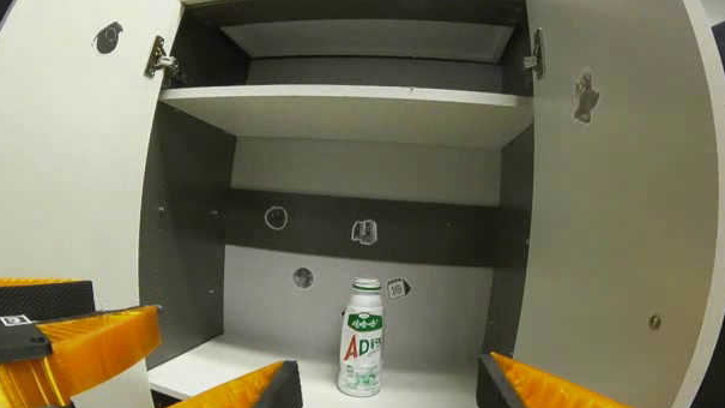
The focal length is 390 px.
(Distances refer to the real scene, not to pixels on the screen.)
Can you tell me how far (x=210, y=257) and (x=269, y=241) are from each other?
108 millimetres

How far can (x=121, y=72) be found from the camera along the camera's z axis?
348 mm

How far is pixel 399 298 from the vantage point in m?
0.61

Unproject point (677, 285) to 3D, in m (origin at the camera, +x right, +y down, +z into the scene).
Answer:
(0.146, 0.045, 0.131)

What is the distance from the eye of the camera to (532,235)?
0.36 meters

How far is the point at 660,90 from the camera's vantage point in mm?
148

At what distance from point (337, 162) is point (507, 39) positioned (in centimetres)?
36.3

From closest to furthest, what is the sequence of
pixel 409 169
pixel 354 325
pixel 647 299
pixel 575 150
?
pixel 647 299
pixel 575 150
pixel 354 325
pixel 409 169

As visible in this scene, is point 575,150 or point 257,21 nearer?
point 575,150

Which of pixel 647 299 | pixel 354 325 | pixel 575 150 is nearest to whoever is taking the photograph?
pixel 647 299

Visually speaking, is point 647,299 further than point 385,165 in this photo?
No

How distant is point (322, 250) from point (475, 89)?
1.361 ft

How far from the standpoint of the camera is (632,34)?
0.554 feet

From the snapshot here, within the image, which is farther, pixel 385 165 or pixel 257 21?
pixel 385 165

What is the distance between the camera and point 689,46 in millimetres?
116

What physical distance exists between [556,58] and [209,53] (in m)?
0.50

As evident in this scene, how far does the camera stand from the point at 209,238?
1.998 ft

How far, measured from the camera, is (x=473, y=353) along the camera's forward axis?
593 mm

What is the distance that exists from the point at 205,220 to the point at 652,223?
601 mm

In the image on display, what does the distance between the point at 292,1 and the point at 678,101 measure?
18.45 inches

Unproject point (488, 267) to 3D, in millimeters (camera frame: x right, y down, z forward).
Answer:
(206, 119, 599)

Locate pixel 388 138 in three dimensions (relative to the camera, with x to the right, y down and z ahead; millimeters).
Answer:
(42, -119, 607)

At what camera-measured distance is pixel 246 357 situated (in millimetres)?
560
